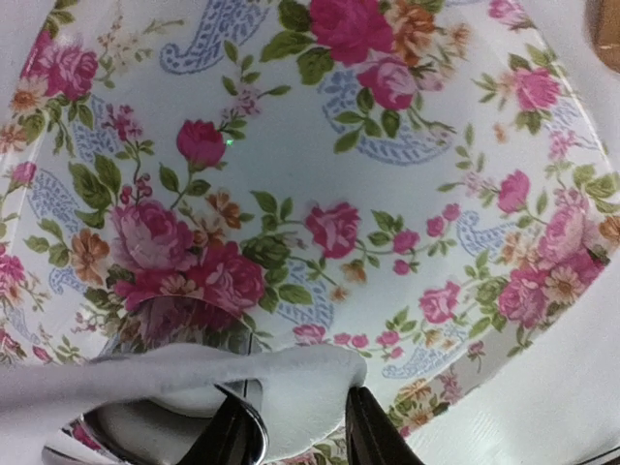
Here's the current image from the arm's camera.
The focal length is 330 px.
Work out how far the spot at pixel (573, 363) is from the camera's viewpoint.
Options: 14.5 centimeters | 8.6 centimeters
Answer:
14.5 centimeters
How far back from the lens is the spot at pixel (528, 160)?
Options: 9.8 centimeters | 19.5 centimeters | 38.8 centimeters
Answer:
9.8 centimeters
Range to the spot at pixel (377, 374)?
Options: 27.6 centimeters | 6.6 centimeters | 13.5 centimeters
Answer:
13.5 centimeters
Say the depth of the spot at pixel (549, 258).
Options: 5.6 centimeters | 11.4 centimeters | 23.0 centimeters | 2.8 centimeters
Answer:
11.4 centimeters
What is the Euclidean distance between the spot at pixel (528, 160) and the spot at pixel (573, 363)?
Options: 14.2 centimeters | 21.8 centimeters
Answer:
14.2 centimeters
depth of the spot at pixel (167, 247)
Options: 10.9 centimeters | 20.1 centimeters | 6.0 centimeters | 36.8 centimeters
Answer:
10.9 centimeters
